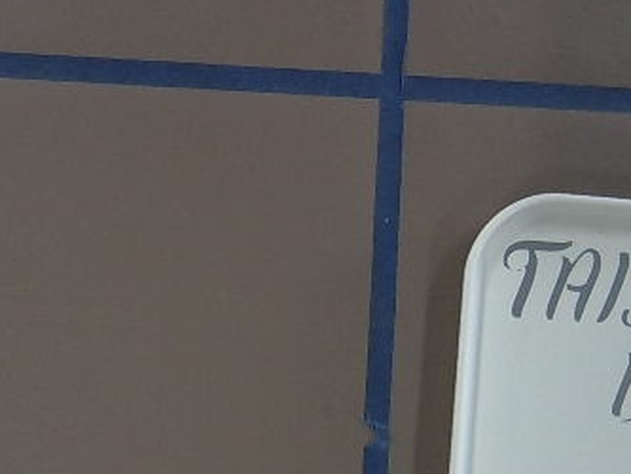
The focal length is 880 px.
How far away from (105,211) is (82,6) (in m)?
0.079

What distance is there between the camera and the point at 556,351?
346 millimetres

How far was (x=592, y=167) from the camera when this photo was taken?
0.354 meters

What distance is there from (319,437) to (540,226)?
119mm

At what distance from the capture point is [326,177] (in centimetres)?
34.6

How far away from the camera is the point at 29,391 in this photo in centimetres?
33.4

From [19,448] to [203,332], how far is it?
0.274ft

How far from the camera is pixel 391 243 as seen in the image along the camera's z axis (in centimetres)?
34.7

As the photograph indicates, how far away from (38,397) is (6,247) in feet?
0.193

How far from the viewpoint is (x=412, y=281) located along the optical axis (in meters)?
0.346

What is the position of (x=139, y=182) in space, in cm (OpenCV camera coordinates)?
(-6.8, -2.1, 34.1)

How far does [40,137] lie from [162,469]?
0.447ft

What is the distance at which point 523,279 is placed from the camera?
34.7 cm

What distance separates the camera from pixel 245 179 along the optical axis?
1.129 ft

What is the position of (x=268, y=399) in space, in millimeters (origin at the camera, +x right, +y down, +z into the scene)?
(-18, 63, 340)

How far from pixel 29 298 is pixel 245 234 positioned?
0.087m

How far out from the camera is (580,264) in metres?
0.349

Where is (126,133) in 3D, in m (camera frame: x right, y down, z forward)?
(-0.073, -0.040, 0.342)
